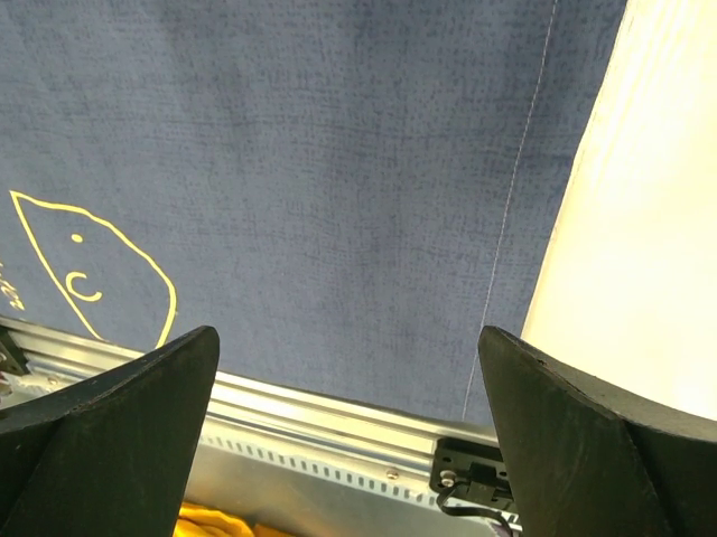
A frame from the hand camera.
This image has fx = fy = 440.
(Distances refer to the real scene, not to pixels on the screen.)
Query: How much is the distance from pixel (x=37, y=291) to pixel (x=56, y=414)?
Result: 34.3 centimeters
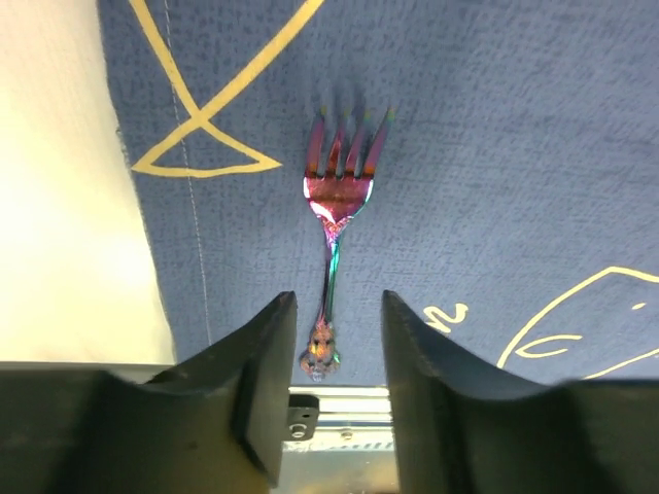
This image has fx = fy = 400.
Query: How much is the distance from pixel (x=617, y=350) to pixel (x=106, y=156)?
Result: 31.4 centimeters
